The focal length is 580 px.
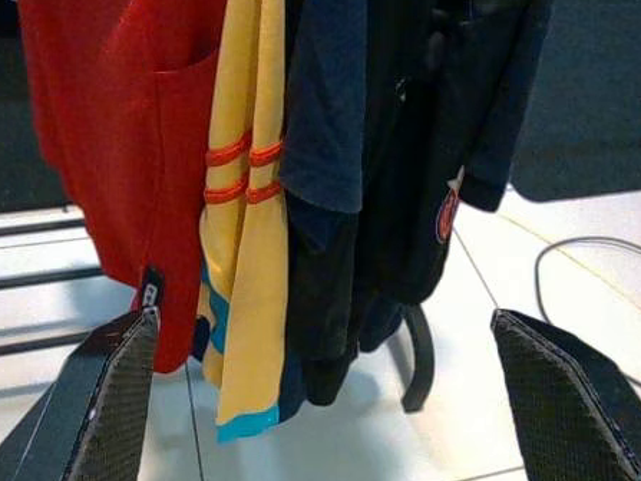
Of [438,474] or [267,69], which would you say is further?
[438,474]

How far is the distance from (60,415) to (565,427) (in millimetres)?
72

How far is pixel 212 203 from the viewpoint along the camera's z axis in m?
0.375

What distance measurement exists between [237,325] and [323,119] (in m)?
0.189

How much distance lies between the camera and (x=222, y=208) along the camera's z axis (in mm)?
377

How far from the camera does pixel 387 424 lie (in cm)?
95.2

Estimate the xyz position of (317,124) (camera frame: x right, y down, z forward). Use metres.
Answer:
(-0.002, -0.063, 0.316)

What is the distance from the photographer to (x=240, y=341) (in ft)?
1.474

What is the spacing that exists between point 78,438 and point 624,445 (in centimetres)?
7.0

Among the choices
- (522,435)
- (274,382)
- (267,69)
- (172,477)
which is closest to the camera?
(522,435)

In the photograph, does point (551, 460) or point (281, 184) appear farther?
point (281, 184)

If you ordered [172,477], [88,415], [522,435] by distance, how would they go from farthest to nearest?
[172,477] > [522,435] > [88,415]

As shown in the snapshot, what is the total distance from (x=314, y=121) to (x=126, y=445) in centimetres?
25.0

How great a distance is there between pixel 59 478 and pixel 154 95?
12.36 inches

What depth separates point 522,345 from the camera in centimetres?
10.2

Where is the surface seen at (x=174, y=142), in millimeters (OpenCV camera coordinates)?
(-93, -62, 363)

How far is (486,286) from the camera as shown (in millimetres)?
1196

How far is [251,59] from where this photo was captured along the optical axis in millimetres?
312

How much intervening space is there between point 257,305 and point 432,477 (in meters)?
0.623

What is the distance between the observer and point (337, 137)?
1.052 feet

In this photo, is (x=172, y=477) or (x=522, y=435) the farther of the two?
(x=172, y=477)

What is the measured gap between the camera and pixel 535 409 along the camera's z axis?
0.098 meters

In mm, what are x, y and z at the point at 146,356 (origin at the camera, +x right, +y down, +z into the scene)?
(-30, 20, 97)
